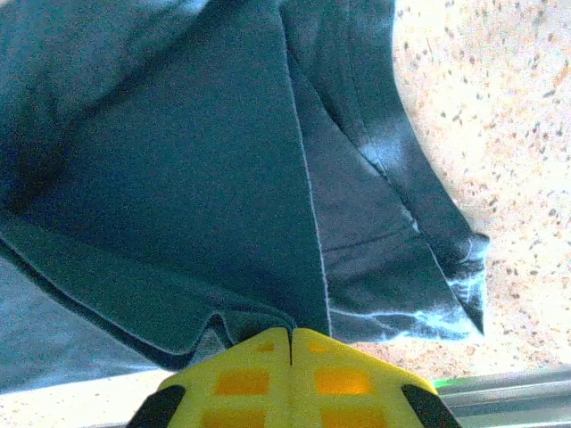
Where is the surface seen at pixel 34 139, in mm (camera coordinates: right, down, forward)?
(-136, -42, 186)

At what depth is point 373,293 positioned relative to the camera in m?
0.177

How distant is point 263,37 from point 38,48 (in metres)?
0.111

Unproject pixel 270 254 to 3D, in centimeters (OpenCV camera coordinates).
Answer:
(-0.8, 1.7, 16.4)

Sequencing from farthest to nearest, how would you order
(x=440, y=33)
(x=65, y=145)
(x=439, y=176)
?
1. (x=65, y=145)
2. (x=439, y=176)
3. (x=440, y=33)

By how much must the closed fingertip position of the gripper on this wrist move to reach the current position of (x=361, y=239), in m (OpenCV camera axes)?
(0.036, -0.024, 0.084)

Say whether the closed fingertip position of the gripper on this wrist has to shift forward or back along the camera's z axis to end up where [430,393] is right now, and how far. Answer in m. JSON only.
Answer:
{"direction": "back", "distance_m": 0.033}

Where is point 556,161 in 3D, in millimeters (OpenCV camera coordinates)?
(122, -25, 157)

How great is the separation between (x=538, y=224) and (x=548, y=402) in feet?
0.404

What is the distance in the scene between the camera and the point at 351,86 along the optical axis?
153 mm

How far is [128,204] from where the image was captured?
187 mm

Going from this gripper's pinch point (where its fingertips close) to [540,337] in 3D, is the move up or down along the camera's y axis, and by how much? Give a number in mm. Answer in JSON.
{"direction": "down", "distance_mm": 32}

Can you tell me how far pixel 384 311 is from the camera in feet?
0.573

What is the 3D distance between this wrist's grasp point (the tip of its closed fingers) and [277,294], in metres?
0.065

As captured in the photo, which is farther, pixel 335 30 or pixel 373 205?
pixel 373 205

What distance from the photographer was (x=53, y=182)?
0.650 feet

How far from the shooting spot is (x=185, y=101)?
167 mm

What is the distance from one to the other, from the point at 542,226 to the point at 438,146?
0.216ft

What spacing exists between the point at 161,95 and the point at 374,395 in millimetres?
162

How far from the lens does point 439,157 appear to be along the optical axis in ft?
0.539

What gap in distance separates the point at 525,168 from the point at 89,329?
0.936 ft

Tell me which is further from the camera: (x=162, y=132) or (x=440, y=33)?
(x=162, y=132)

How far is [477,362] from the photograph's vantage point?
20.4cm

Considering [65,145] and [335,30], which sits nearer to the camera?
[335,30]

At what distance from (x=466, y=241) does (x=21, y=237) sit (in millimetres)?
222

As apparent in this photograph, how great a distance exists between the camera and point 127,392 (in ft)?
0.874

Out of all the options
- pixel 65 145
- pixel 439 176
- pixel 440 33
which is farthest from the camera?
pixel 65 145
